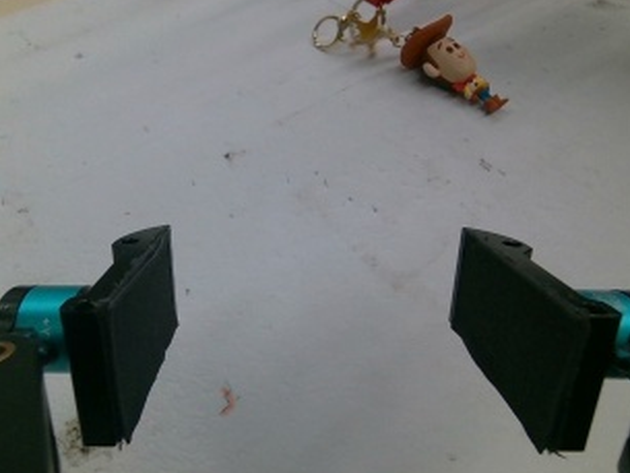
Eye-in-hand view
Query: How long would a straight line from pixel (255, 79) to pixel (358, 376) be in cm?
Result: 21 cm
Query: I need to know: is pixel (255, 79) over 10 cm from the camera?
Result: yes
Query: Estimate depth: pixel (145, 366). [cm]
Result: 8 cm
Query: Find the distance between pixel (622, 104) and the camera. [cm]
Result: 31 cm
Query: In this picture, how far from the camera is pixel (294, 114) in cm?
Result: 29 cm
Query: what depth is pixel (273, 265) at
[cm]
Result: 22 cm
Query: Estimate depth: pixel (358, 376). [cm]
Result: 19 cm
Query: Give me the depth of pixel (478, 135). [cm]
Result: 28 cm
